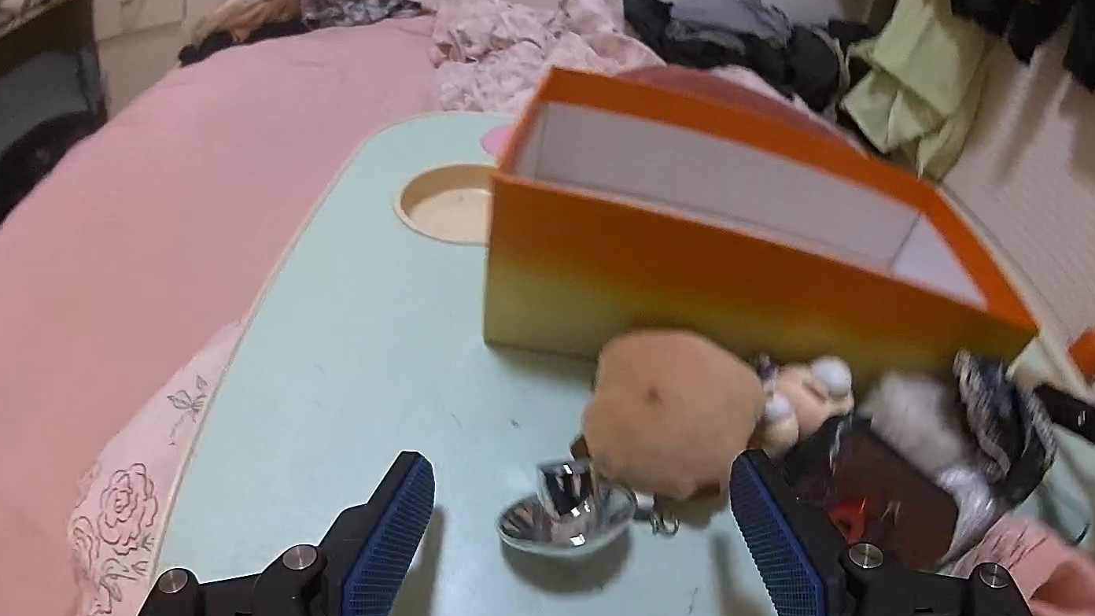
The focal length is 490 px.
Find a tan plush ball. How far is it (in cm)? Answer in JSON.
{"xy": [673, 415], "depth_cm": 13.1}
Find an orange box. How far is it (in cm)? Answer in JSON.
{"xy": [739, 260], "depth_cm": 13.8}
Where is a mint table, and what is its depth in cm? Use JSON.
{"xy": [363, 392], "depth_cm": 15.1}
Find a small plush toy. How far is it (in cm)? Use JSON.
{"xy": [805, 396], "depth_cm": 14.9}
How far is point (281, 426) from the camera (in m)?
0.134
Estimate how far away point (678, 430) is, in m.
0.130
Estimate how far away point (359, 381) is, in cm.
15.3
